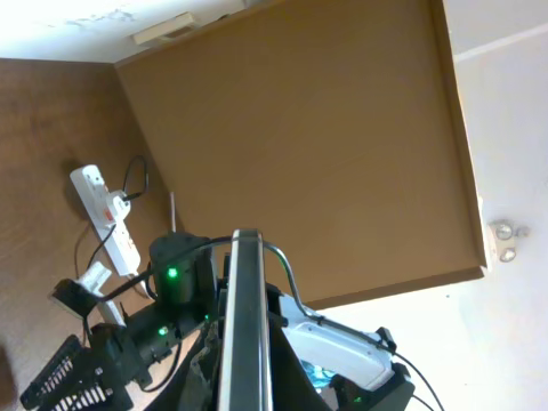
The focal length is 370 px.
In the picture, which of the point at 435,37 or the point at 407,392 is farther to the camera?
the point at 435,37

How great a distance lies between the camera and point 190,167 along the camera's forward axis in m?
1.002

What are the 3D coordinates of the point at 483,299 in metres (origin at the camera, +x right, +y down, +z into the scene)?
(1.586, 0.716, 2.906)

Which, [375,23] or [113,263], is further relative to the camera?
[375,23]

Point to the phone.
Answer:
[247,308]

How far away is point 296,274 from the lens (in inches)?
43.07

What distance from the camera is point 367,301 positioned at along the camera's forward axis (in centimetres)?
109.7

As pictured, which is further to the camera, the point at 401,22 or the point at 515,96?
the point at 515,96

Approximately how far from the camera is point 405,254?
41.62 inches

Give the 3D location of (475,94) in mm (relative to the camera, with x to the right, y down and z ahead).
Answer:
(1265, -701, 2409)

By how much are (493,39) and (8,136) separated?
2256 mm

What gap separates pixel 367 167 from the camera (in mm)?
984

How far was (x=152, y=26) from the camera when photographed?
687 millimetres

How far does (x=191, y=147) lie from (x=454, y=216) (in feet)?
2.389

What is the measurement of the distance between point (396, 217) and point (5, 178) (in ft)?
2.913

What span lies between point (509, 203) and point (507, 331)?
1064 millimetres

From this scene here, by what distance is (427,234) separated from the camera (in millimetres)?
1037

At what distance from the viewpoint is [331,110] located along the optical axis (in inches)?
37.07
